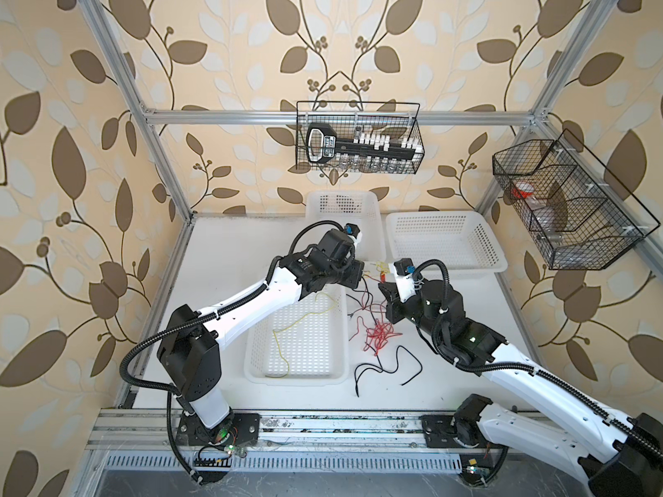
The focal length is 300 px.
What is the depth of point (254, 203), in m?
1.213
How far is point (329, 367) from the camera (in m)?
0.853
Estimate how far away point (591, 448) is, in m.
0.431
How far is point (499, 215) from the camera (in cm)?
114.3
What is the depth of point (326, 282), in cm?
61.1
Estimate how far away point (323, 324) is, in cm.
93.2
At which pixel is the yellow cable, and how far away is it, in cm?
(327, 310), 94.9 cm
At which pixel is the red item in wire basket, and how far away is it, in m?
(524, 194), 0.825 m
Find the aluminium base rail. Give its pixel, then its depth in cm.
(376, 431), 76.3 cm
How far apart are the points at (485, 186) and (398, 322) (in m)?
0.766
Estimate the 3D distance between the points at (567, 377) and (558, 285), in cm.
24.7
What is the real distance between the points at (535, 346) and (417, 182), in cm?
65.3
